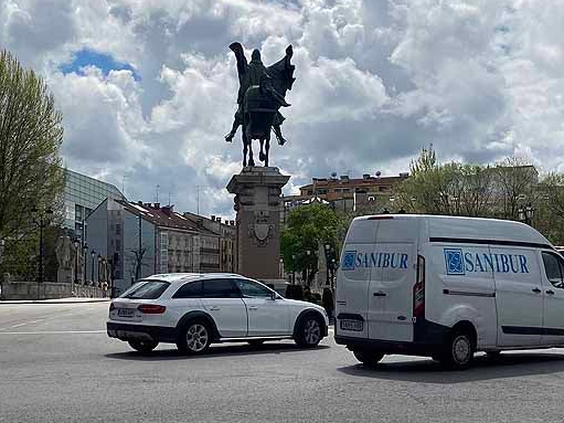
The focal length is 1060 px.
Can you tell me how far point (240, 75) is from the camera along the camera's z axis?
42937 millimetres

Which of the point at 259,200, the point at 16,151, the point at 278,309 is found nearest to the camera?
the point at 278,309

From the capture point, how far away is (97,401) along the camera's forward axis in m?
12.2

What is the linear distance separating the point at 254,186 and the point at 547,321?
2348 cm

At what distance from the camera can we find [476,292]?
54.6 ft

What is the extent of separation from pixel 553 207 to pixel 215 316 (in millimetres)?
58429

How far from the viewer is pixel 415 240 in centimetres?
1621

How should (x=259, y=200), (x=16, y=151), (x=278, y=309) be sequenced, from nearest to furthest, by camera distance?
(x=278, y=309) < (x=259, y=200) < (x=16, y=151)

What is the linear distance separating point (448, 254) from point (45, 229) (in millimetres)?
64296

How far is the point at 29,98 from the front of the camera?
6431cm

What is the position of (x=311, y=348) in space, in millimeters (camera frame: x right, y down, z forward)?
(597, 2761, 21299)

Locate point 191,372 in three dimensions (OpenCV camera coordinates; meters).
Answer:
(-1.37, 2.44, 15.92)

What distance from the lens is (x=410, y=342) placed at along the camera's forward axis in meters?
16.0

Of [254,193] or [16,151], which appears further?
[16,151]

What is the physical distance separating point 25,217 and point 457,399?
55.8 metres

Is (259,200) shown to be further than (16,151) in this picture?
No

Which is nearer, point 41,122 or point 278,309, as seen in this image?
point 278,309

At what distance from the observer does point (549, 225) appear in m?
75.3

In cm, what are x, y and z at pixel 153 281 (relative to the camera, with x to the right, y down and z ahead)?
(-244, 133, 2014)

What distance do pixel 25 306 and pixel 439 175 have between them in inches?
1319

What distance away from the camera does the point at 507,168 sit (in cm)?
7811

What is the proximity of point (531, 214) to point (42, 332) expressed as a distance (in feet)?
168

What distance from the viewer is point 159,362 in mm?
17850
